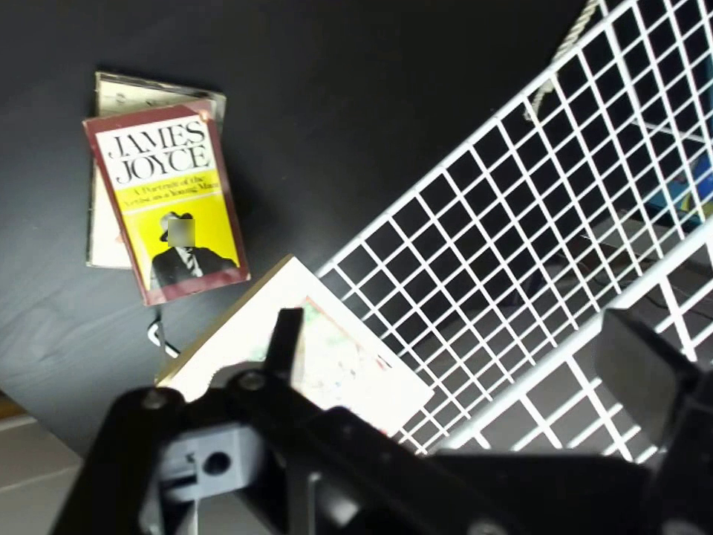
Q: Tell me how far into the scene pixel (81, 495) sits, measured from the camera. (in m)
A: 0.08m
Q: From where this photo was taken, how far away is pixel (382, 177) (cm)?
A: 60cm
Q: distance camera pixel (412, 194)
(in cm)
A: 41cm
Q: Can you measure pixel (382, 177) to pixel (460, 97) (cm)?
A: 12cm
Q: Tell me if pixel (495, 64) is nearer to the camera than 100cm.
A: yes
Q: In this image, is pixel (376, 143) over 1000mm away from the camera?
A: no
